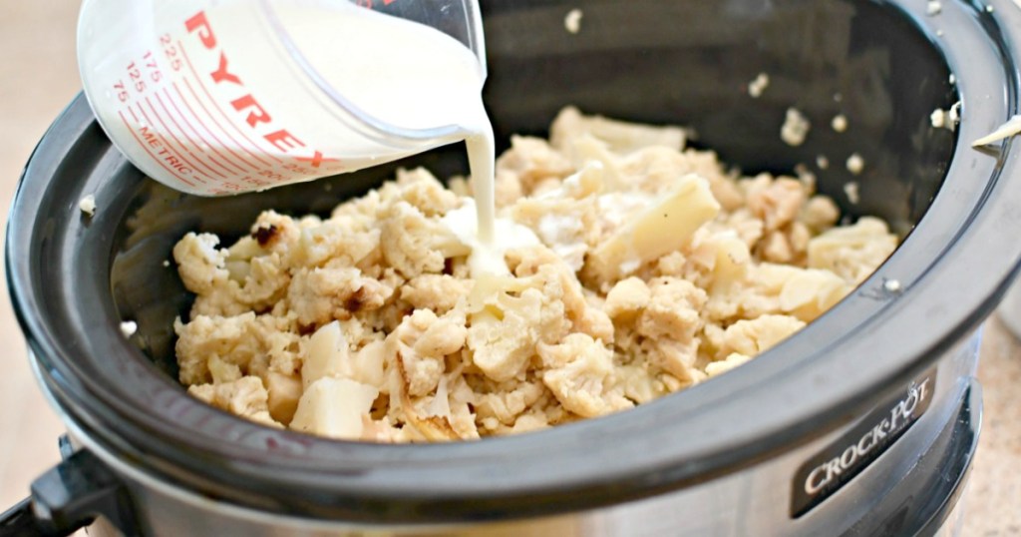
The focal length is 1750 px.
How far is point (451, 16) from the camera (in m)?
0.58
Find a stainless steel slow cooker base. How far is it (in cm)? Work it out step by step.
Pixel: (709, 505)
Edge pixels: (94, 527), (966, 469)
Size in the image = sqrt((966 - 94)**2 + (527 - 469)**2) = 874 px
Physical size ~ 23.8 cm
Depth = focal length * physical size / size in the image = 1750 * 23.8 / 874 = 47.7 cm
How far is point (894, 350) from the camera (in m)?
0.45
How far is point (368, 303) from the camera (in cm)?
56.8
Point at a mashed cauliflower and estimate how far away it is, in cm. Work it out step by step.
Pixel: (530, 328)
Edge pixels: (178, 348), (888, 232)
Size in the image = sqrt((888 - 178)**2 + (348 - 232)**2) = 719 px
Physical size ~ 24.0 cm
Depth = focal length * physical size / size in the image = 1750 * 24.0 / 719 = 58.4 cm
